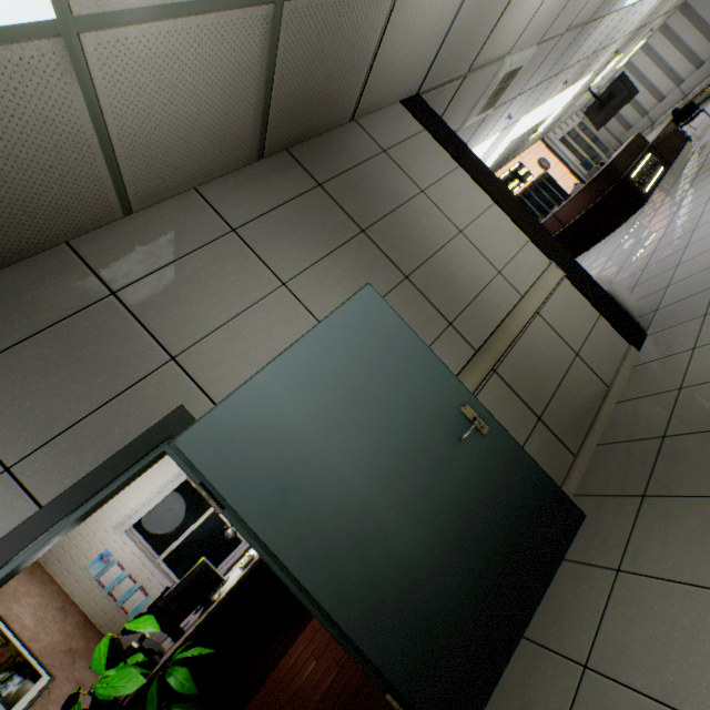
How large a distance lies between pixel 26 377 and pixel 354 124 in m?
2.99

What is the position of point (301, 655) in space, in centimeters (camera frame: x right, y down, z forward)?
(-53, 294, 347)

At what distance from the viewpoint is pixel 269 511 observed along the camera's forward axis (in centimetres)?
175

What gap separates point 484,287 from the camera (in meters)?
2.96

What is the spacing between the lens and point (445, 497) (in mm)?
2025

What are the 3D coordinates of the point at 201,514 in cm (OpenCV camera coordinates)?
(-266, 276, 615)

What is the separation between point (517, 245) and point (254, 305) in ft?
8.21

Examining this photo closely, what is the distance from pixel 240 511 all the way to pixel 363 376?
953 mm

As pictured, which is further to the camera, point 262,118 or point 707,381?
point 707,381

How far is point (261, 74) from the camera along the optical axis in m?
2.01

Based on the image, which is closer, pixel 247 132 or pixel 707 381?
pixel 247 132

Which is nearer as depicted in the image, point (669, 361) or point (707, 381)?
point (707, 381)

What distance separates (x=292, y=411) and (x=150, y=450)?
709mm

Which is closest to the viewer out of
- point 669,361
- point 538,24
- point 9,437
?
point 9,437

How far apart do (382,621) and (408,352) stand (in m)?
1.43

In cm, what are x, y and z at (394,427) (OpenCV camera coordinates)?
(23, 42, 206)

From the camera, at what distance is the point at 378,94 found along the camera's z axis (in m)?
3.05

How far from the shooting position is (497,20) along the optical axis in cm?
359

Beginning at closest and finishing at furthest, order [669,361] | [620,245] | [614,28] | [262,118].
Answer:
[262,118], [669,361], [620,245], [614,28]

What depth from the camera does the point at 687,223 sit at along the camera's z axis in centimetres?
504

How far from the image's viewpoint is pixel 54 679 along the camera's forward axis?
3.69m

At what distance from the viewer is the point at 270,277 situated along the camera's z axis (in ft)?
7.59

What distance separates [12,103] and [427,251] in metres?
2.43
